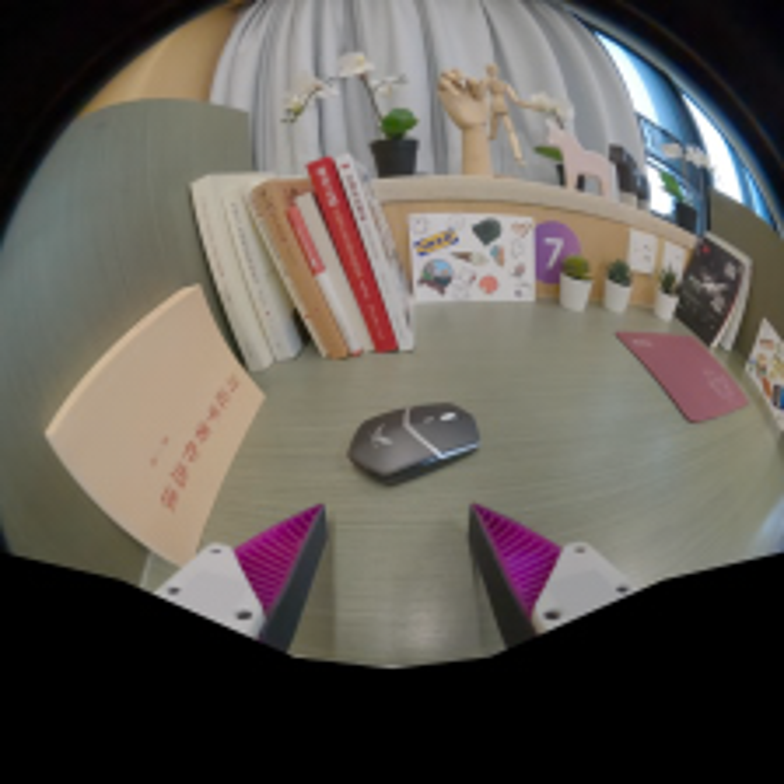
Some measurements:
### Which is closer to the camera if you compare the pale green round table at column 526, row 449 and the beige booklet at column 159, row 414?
the beige booklet

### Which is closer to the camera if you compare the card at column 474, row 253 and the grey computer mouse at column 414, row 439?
the grey computer mouse

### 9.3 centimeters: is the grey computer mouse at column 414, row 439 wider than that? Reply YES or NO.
NO

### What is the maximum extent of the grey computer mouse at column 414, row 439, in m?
0.100 meters

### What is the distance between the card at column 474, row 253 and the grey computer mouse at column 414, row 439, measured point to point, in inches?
14.2 inches

